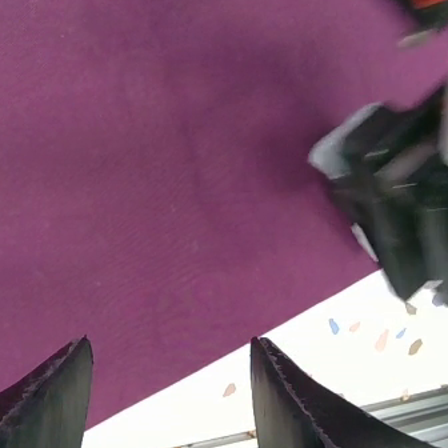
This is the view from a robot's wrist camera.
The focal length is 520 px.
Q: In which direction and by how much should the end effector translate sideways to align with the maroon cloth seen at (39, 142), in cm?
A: Left: 6.2 cm
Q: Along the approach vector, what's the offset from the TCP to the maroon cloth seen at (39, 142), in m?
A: 0.111 m
